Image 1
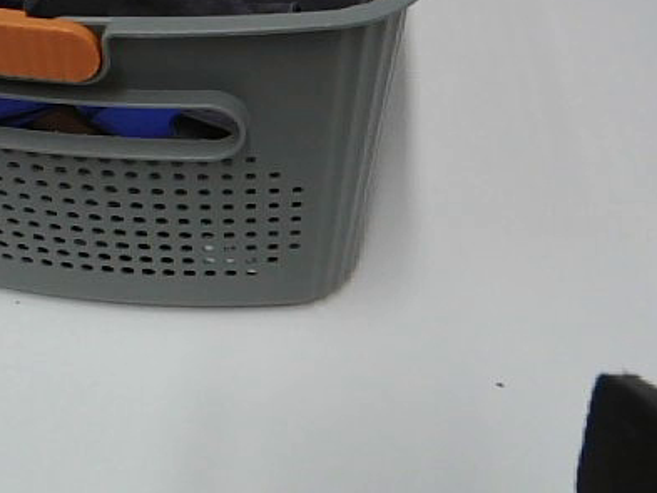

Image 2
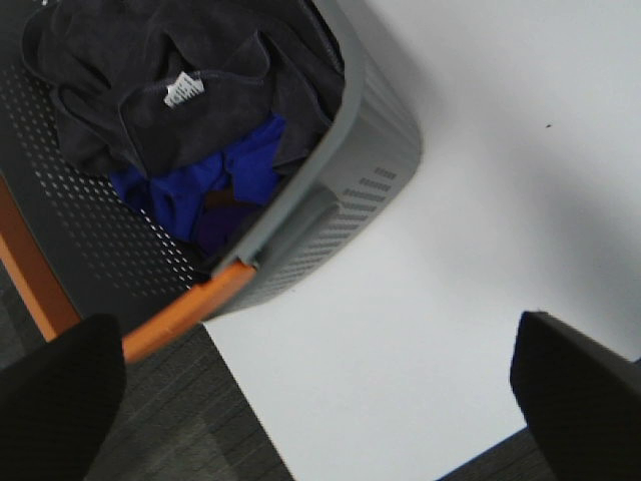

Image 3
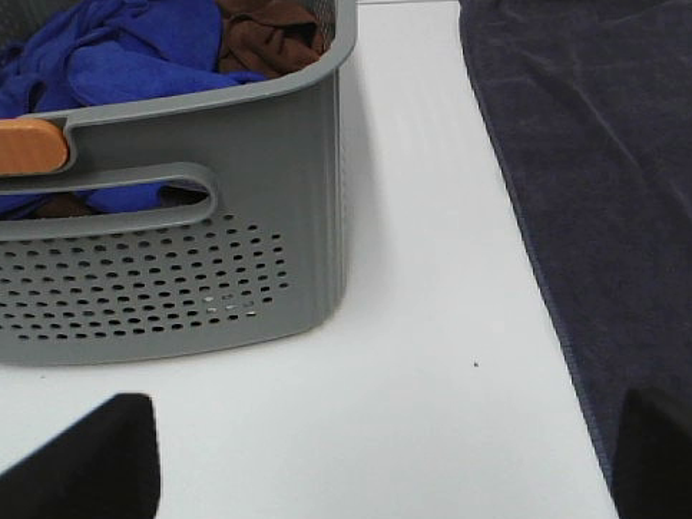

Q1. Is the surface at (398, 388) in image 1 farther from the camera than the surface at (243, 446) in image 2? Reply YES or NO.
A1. NO

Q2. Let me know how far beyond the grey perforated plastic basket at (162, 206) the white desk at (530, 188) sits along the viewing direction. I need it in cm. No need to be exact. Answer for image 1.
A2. 15

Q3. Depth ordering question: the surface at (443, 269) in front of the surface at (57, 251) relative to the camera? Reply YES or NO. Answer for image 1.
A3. NO

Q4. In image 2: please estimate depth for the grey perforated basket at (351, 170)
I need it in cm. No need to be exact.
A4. 28

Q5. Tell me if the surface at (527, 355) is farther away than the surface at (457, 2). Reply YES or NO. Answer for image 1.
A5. NO

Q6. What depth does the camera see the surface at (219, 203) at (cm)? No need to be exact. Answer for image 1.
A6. 36

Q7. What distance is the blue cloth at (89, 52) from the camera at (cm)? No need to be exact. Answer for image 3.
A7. 50

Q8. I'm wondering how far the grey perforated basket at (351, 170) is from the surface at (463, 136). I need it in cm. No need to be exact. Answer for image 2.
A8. 15

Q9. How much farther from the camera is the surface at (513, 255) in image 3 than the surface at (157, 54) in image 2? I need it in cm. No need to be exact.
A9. 8

